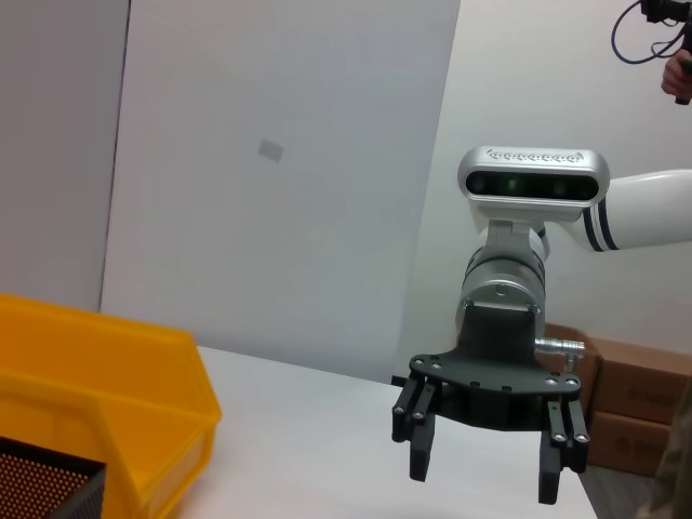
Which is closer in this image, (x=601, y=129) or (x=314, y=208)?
(x=314, y=208)

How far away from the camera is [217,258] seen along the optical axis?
85.8 cm

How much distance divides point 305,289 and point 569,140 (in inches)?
79.74

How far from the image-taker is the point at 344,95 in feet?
2.658

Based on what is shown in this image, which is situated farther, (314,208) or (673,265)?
(673,265)

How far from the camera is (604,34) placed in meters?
2.485

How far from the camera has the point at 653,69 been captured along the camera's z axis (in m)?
2.497

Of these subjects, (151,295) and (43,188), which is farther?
(151,295)

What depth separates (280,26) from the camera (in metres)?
0.807

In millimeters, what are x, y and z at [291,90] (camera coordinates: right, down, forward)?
(-59, -214, 816)

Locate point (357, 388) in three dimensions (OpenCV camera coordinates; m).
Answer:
(0.022, 0.150, 0.783)

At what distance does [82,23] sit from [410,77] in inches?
14.80

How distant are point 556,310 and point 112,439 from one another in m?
2.633

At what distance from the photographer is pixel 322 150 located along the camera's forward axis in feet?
2.698

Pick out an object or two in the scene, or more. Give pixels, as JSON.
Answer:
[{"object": "mesh holder", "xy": [43, 487]}, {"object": "yellow bin", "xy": [97, 389]}]

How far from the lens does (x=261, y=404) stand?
0.694 meters

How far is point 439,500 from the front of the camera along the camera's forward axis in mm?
564

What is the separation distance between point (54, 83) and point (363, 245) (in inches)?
15.52
